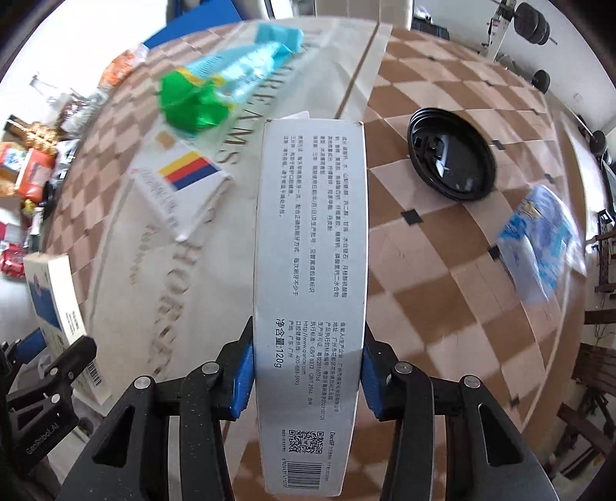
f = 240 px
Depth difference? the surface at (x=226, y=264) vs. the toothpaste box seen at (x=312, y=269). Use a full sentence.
Relative to the camera, the surface at (x=226, y=264) is deeper than the toothpaste box seen at (x=312, y=269) by 8.0 cm.

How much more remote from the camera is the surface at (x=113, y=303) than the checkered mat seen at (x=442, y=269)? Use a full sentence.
The surface at (x=113, y=303) sits deeper in the scene than the checkered mat seen at (x=442, y=269), by 3.9 cm.

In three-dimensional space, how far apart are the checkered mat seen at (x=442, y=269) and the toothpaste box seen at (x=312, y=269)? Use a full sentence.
The straight-line distance between the checkered mat seen at (x=442, y=269) and the toothpaste box seen at (x=312, y=269) is 10.9 cm.

